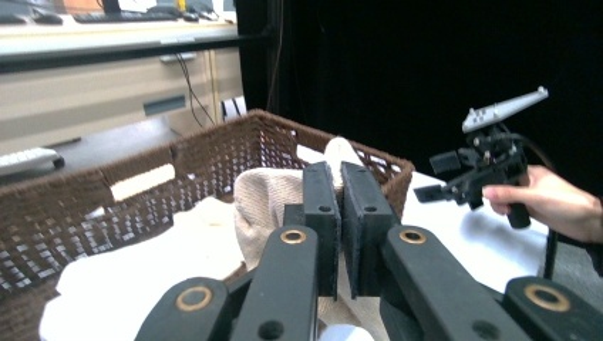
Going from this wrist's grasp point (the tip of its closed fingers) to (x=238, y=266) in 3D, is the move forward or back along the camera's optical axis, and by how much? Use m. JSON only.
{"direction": "forward", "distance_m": 0.222}

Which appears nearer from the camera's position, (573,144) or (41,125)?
(573,144)

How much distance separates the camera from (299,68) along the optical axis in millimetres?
1637

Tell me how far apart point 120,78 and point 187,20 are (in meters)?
0.467

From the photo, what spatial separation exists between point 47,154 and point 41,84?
0.621m

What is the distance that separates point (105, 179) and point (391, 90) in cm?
125.8

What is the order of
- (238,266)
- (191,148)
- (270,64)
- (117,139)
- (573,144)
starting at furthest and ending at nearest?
(117,139) → (270,64) → (573,144) → (191,148) → (238,266)

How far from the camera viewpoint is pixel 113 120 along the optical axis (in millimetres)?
1408

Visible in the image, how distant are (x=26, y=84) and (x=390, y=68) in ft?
4.709

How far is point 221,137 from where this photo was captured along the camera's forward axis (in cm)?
44.5

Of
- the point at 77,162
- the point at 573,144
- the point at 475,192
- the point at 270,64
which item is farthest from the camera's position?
the point at 77,162

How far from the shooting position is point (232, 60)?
1719 mm

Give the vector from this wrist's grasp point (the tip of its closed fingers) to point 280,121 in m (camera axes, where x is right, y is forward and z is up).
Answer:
(-0.040, 0.339, 0.079)

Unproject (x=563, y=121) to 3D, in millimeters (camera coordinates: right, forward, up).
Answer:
(853, 997, 161)

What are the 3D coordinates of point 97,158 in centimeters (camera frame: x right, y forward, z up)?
(-118.1, 177.1, 7.1)

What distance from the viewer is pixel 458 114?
1.210 metres

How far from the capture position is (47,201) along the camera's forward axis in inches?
12.20

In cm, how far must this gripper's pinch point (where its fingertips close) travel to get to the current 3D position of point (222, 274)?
25.4

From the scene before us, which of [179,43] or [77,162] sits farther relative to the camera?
[77,162]

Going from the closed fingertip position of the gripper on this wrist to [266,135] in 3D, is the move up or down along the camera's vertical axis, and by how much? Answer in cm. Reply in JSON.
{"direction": "up", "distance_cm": 6.2}

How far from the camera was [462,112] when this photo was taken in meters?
1.198

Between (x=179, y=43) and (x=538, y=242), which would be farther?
(x=179, y=43)

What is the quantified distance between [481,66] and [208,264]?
116.9 centimetres

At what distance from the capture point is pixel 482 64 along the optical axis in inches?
43.05

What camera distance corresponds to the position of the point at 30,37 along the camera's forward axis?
1.116 meters

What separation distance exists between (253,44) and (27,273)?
1.343 metres

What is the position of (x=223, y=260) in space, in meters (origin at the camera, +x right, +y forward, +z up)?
(-0.085, 0.336, -0.098)
